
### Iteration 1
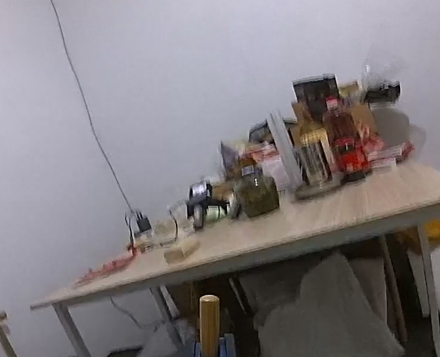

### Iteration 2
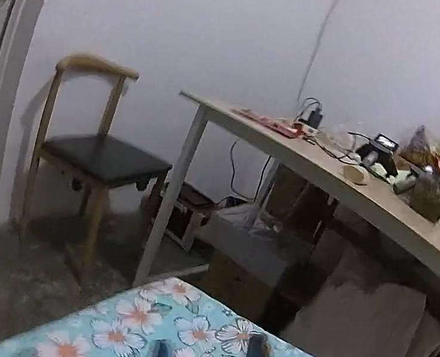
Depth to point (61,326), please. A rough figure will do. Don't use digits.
thirty-eight centimetres
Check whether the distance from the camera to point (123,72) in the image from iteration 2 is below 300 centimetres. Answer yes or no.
yes
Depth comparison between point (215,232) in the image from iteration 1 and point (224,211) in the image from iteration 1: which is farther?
point (224,211) in the image from iteration 1
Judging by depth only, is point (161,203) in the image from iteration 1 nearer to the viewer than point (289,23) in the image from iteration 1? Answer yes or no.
no
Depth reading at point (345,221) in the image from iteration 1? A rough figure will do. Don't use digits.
sixty-seven centimetres
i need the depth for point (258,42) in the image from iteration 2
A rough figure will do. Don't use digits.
one hundred eighty-seven centimetres
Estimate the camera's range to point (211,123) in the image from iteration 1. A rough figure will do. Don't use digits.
two hundred thirteen centimetres
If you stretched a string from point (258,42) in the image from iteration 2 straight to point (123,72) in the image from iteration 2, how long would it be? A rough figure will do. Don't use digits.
eighty-two centimetres
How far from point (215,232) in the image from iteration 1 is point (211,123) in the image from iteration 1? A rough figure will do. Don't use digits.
one hundred sixteen centimetres
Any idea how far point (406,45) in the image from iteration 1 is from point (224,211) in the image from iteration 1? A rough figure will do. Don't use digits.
one hundred forty centimetres
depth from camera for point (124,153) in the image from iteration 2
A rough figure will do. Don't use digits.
one hundred thirty-one centimetres
